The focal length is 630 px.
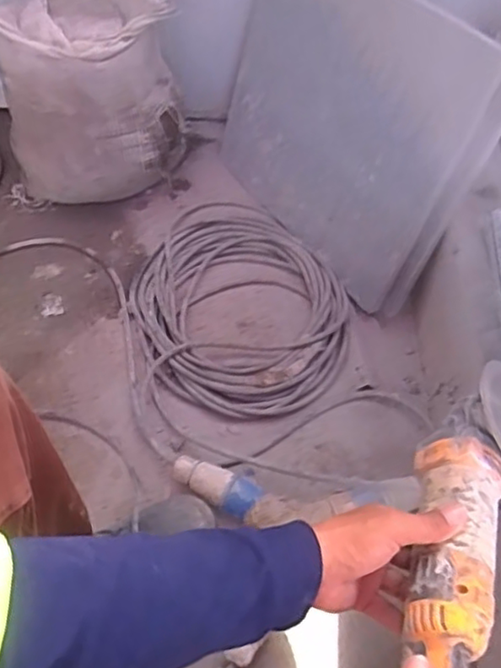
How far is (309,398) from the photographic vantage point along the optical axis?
0.93 meters

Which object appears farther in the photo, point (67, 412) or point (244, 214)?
point (244, 214)

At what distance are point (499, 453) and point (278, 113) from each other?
725 millimetres

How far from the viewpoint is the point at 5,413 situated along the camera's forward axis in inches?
15.21

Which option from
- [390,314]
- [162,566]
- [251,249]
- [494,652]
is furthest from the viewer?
[251,249]

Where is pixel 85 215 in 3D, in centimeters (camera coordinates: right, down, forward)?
(-30.2, -21.6, 114.7)

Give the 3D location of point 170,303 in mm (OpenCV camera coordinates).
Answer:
(-128, -48, 1002)

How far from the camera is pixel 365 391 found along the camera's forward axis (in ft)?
3.10

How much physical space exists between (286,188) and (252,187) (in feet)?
0.28

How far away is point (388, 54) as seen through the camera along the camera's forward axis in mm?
896

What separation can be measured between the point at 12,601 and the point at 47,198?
93.0 cm

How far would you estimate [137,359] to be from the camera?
3.137ft

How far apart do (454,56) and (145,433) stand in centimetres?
63.7

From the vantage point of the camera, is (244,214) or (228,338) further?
(244,214)

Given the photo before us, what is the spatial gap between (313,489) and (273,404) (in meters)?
0.17

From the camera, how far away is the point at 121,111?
1045 millimetres

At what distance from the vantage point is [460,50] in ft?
2.60

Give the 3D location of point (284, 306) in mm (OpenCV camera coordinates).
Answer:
(56, -44, 1034)

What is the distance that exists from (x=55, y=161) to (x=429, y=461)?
2.713 feet

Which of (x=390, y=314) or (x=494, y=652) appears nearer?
(x=494, y=652)

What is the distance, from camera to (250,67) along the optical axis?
1119mm

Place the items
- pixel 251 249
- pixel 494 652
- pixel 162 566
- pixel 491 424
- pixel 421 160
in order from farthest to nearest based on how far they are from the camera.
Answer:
pixel 251 249
pixel 421 160
pixel 494 652
pixel 491 424
pixel 162 566

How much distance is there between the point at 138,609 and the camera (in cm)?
37.2
